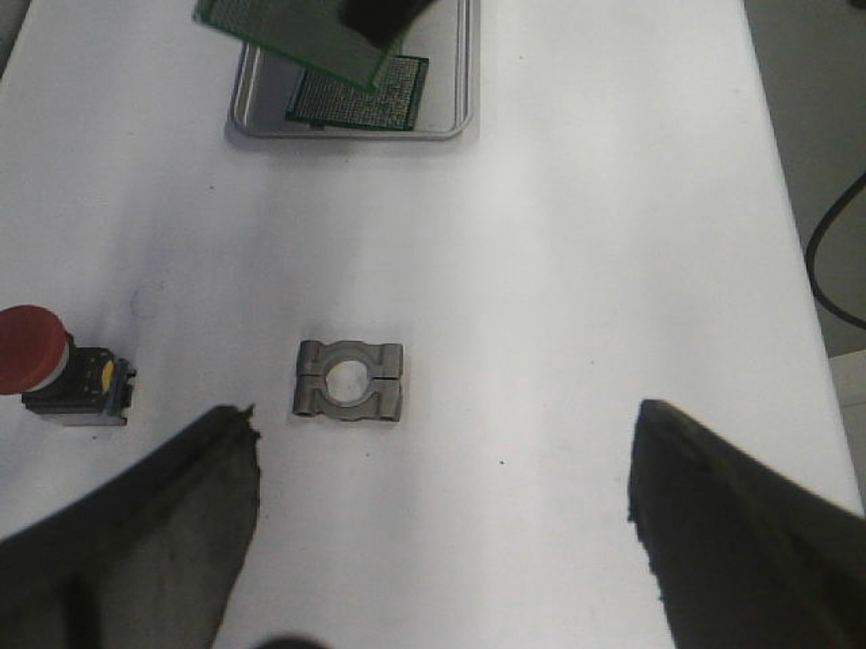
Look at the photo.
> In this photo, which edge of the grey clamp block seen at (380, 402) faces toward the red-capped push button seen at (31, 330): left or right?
left
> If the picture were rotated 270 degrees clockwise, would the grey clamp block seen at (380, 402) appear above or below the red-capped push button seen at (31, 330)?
above
